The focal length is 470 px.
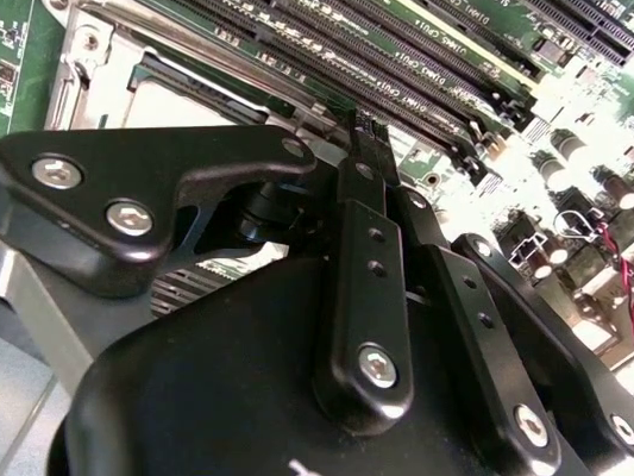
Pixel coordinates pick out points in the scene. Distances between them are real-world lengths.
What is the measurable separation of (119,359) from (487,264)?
0.299ft

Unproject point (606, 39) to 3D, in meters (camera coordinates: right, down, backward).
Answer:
(0.080, -0.055, -0.127)

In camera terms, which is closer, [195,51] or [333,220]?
[333,220]

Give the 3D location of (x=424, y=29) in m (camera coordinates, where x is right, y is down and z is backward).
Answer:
(0.031, -0.060, -0.134)

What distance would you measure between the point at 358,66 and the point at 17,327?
0.360ft

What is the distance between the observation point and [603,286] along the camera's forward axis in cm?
17.1

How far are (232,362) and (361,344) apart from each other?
19 millimetres

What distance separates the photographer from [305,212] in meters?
0.118

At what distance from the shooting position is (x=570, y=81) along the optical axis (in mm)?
142

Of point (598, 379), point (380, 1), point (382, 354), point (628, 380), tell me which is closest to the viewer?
point (382, 354)

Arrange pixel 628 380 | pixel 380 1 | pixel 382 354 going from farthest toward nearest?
pixel 628 380 > pixel 380 1 > pixel 382 354

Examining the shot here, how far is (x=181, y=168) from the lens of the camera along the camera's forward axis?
92 mm

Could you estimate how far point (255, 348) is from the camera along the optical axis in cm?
7.0

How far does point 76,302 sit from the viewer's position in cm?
7.1

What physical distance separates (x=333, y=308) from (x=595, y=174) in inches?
5.16

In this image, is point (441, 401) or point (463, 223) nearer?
point (441, 401)

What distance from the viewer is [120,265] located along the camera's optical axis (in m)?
0.071

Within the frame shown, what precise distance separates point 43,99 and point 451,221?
14.5 cm

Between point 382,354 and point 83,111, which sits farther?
point 83,111

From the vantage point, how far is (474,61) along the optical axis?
13.9cm

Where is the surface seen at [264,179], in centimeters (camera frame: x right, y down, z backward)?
(-1.2, -1.4, -10.9)

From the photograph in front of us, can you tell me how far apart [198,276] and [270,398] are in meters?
0.142

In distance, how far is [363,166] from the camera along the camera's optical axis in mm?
129
